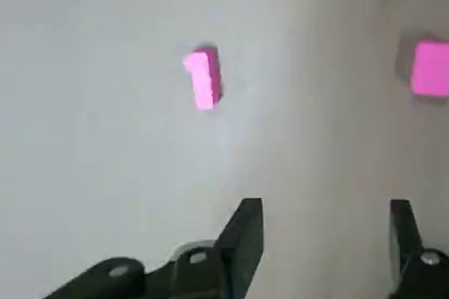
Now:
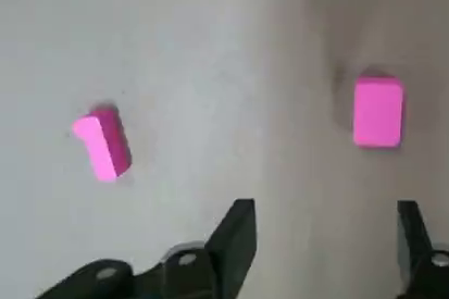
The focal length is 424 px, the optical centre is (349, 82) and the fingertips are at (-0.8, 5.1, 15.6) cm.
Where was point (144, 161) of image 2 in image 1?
[233, 95]
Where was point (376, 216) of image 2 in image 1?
[420, 168]
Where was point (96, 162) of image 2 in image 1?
[197, 91]
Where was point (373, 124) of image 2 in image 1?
[428, 78]
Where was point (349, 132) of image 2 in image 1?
[406, 83]
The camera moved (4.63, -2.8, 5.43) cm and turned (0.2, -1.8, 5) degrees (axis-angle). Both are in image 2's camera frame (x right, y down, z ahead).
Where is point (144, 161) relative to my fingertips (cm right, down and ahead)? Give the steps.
Same point in image 1: (233, 95)
Lens distortion: small
Corrected for the turn = (233, 95) rotated by (-0.2, 1.8, -5) degrees = (249, 106)
Parallax in x = 249 − 144 = 105 px
Pixels from centre = 249 − 349 = -100 px
Depth = (focal length × move right − pixels from centre × move ahead) ÷ parallax = (424 × 4.63 − (-100) × 5.43) ÷ 105 = (1963.12 − (-543)) ÷ 105 = 2506.12 ÷ 105 = 23.9 cm
Right of the camera ≈ -11.7 cm
Down from the camera ≈ 4.5 cm
From the fingertips = (right, down, depth) − fingertips = (-11.7, 4.5, 23.9) − (-0.8, 5.1, 15.6) = (-10.9, -0.6, 8.3) cm
Between the fingers? no
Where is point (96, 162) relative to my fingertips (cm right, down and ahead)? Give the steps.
Same point in image 1: (197, 91)
Lens distortion: small
Corrected for the turn = (197, 91) rotated by (-0.2, 1.8, -5) degrees = (213, 105)
Parallax in x = 213 − 96 = 117 px
Pixels from centre = 213 − 349 = -136 px
Depth = (focal length × move right − pixels from centre × move ahead) ÷ parallax = (424 × 4.63 − (-136) × 5.43) ÷ 117 = (1963.12 − (-738.48)) ÷ 117 = 2701.6 ÷ 117 = 23.1 cm
Right of the camera ≈ -14.0 cm
Down from the camera ≈ 4.4 cm
From the fingertips = (right, down, depth) − fingertips = (-14.0, 4.4, 23.1) − (-0.8, 5.1, 15.6) = (-13.2, -0.7, 7.5) cm
Between the fingers? no
